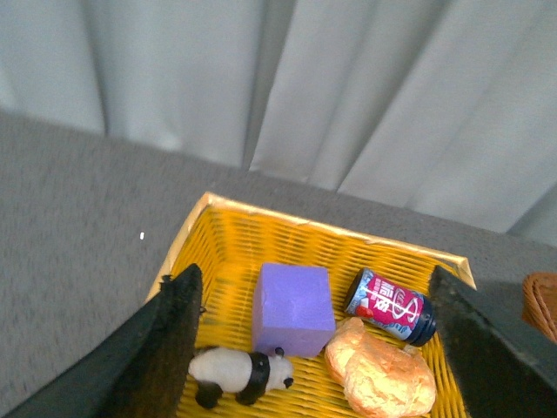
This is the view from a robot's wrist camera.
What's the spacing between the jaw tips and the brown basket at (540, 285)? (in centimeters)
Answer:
Roughly 38.2 centimeters.
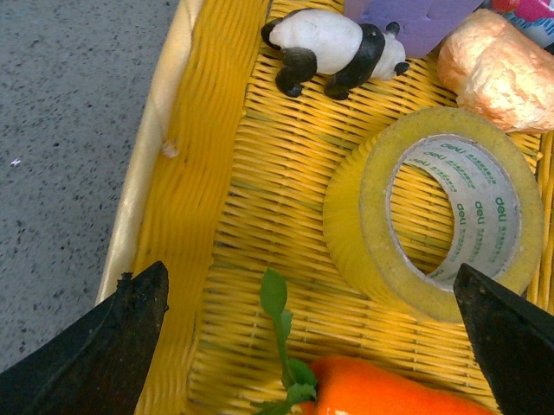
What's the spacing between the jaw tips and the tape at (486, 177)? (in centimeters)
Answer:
Roughly 15.0 centimeters.
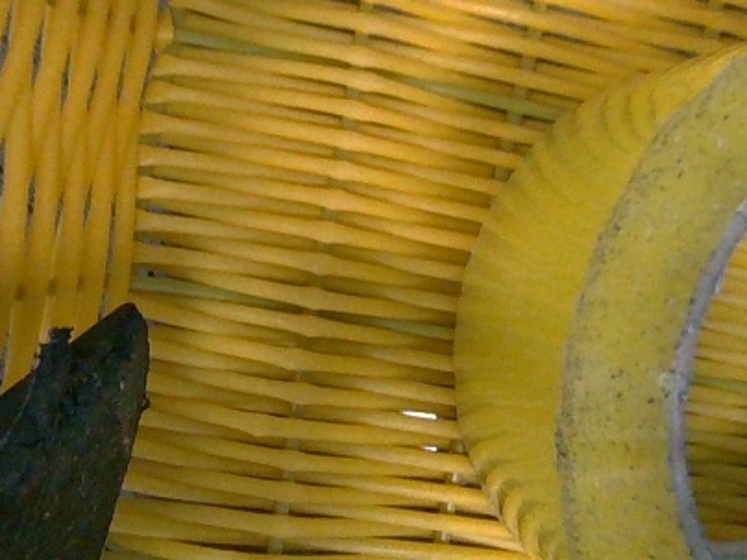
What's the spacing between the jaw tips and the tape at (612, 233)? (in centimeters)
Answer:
Roughly 2.6 centimeters.
